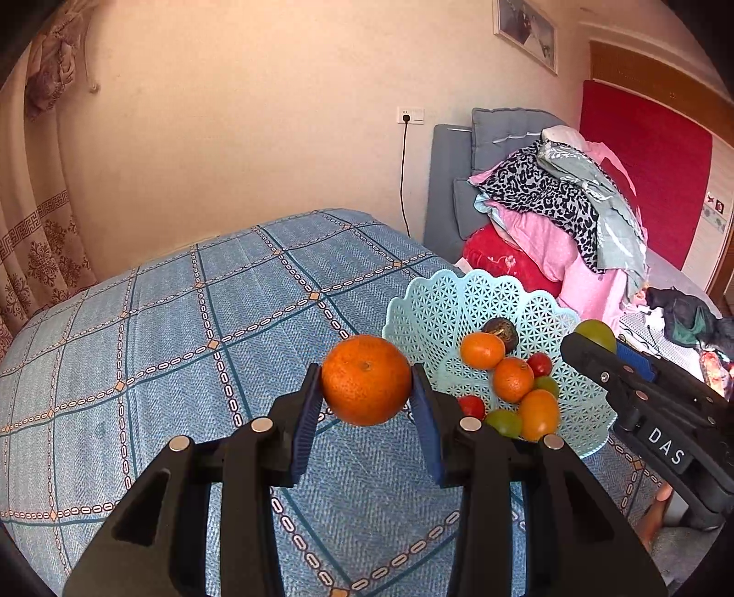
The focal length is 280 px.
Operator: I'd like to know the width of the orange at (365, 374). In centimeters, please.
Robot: I'd estimate 3.7cm.
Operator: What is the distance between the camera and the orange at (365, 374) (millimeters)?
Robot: Roughly 106mm from the viewpoint.
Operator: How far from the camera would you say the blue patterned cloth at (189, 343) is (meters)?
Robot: Estimated at 0.269m.
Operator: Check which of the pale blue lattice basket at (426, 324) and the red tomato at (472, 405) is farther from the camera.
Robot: the pale blue lattice basket
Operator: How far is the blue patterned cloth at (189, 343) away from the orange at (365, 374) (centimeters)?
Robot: Looks like 25.5cm.
